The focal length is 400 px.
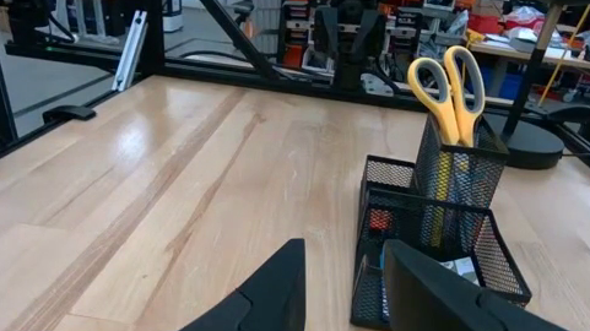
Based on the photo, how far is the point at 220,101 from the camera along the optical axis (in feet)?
2.12

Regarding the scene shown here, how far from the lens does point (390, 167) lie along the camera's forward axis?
16.72 inches

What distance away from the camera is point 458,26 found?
2038mm

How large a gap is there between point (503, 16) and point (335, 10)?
233.9 centimetres

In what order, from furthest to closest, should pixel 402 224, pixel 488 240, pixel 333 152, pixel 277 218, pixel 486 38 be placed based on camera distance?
pixel 486 38 → pixel 333 152 → pixel 277 218 → pixel 402 224 → pixel 488 240

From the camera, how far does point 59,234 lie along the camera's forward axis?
31.8 cm

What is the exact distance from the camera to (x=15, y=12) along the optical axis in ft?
2.35

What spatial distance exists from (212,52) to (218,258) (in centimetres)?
65.6

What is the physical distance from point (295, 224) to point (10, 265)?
0.22 meters

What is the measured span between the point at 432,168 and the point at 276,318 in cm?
29.7

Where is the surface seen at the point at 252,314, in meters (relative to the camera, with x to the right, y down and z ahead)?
(-0.007, 0.024, 0.063)

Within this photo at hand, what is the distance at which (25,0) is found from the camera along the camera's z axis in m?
0.71

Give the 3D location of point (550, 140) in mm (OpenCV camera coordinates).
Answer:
(372, -37, 565)

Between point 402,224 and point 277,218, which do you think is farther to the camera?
point 277,218

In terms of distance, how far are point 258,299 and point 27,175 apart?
0.41m

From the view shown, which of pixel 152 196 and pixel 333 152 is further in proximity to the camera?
pixel 333 152

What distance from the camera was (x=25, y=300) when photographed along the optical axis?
25.6 centimetres

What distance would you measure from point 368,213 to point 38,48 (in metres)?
0.71

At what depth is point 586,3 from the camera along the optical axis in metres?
0.47

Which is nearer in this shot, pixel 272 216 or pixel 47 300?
pixel 47 300

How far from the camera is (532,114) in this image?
27.08 inches

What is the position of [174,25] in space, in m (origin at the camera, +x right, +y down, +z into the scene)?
(-1.433, -1.674, 4.832)

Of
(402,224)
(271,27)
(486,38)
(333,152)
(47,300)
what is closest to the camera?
(47,300)
